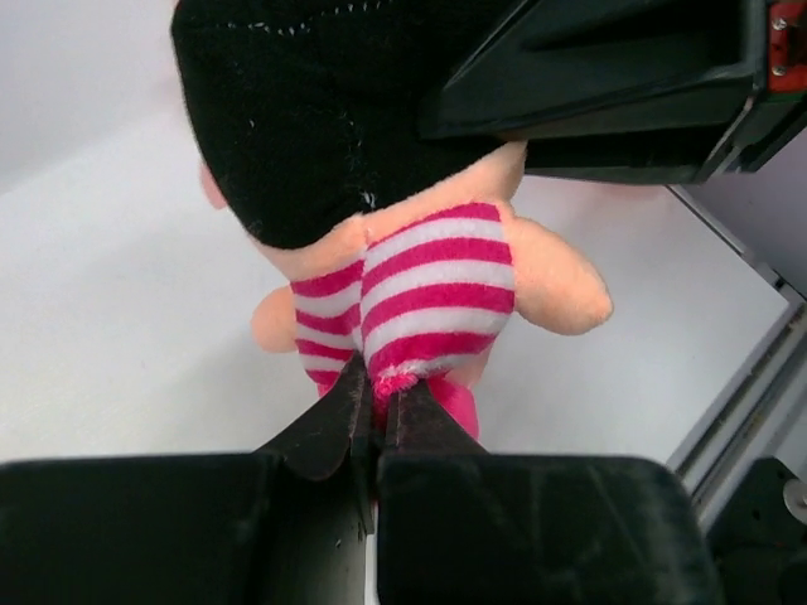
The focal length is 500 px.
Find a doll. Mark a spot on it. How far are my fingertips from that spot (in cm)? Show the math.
Where the fingertips would meet: pixel (387, 363), depth: about 14.9 cm
Doll: pixel (396, 238), depth: about 12.8 cm
Forward = object depth - fingertip depth = 12.8 - 14.9 = -2.1 cm
Right of the fingertips: about 0.3 cm
Down from the fingertips: about -3.5 cm
Total distance = sqrt(forward^2 + right^2 + down^2) = sqrt((-2.1)^2 + 0.3^2 + (-3.5)^2) = 4.1 cm
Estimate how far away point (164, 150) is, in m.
0.377
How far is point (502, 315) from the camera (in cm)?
12.5
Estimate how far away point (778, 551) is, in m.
0.284
